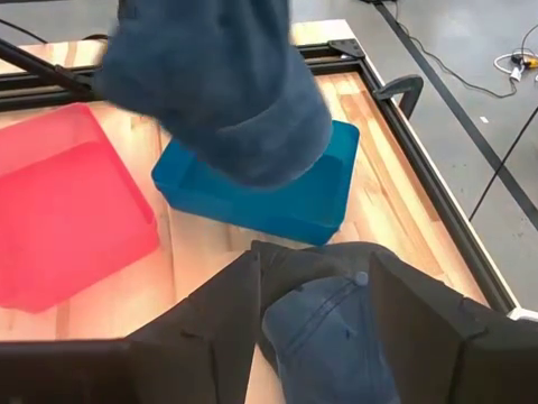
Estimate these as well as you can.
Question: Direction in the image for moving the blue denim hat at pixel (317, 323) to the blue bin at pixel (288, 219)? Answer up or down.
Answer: up

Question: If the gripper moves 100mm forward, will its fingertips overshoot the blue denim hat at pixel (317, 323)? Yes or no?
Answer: no

